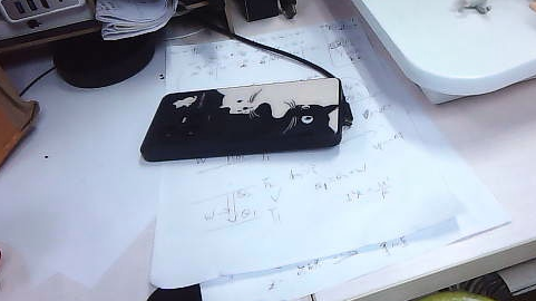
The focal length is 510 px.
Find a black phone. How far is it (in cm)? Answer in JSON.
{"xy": [284, 116], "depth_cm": 42.2}
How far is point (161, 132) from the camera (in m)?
0.428
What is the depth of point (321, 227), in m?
0.354
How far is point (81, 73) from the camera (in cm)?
50.1
